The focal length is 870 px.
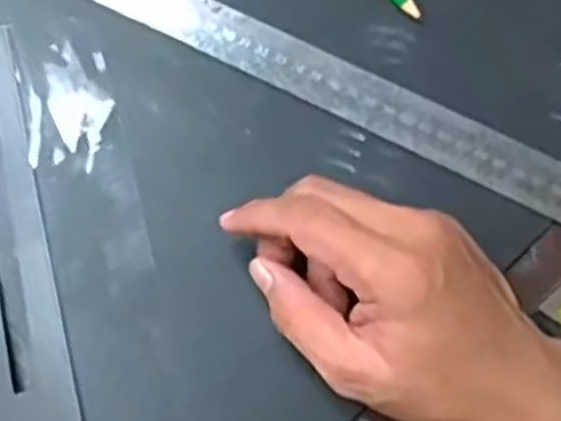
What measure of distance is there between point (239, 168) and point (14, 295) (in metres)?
0.124

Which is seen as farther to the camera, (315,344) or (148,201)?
(148,201)

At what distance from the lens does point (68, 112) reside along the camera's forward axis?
1.382 feet

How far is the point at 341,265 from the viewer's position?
0.353 meters

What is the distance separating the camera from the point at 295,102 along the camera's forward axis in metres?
0.435

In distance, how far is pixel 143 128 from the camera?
1.390 ft

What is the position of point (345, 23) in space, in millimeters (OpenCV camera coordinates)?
(34, -98, 453)

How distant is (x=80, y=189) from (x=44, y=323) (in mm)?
66

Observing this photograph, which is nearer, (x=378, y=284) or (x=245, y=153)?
(x=378, y=284)

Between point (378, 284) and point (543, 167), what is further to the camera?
point (543, 167)

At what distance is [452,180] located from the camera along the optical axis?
1.432ft

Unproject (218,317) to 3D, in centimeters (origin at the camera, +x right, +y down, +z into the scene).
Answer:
(-3.0, 5.0, 41.2)

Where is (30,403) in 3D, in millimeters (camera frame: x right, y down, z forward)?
(-111, 86, 384)

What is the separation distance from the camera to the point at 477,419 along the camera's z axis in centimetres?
37.0

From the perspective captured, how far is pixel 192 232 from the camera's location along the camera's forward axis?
0.417 metres

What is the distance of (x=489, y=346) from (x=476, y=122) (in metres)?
0.127

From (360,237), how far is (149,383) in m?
0.124

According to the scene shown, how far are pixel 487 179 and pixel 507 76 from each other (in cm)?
5.9

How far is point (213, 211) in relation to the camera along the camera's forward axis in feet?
1.381

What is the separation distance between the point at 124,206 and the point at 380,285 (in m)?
0.135

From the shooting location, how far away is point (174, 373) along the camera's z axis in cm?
40.4
